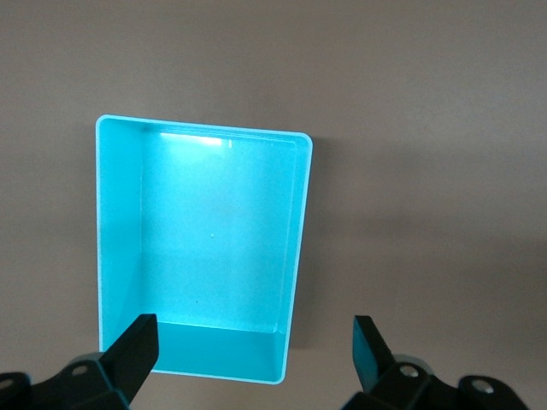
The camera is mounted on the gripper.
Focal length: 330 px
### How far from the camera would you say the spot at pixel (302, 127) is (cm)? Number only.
45.9

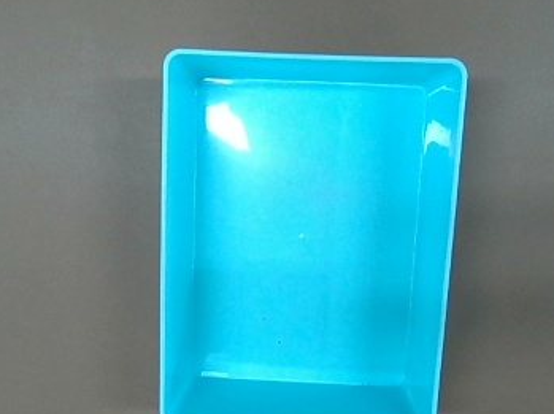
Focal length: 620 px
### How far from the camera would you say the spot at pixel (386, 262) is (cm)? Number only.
60.9

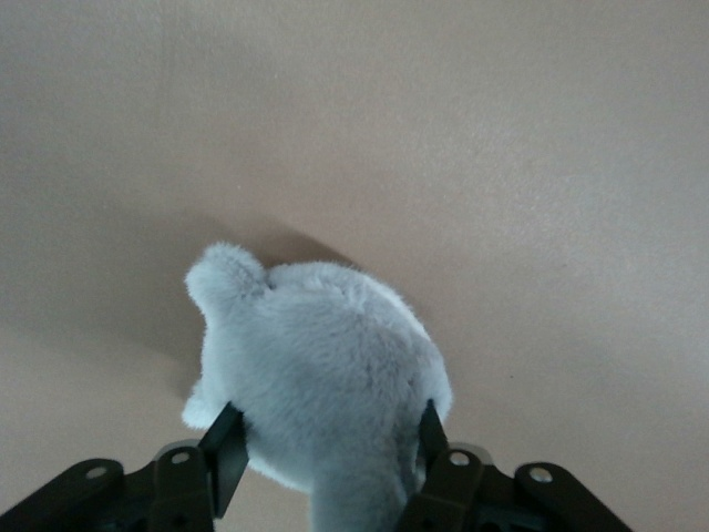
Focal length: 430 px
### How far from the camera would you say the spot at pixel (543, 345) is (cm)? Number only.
19.5

